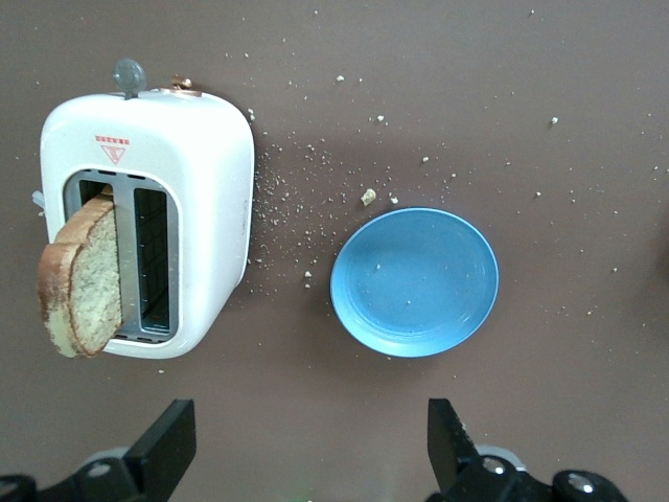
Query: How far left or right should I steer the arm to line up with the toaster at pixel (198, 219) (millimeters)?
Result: Left by 98 millimeters
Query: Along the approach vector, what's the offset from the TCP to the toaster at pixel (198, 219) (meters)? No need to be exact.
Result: ~0.16 meters
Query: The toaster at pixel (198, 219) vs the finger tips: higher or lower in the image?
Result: Higher
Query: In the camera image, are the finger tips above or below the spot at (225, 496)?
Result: Above
